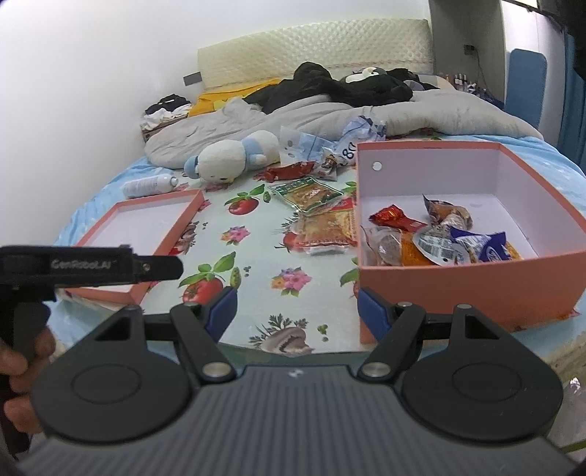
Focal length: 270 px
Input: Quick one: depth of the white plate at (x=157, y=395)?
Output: I can't spot any white plate.
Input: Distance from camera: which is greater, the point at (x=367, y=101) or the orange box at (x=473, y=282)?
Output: the point at (x=367, y=101)
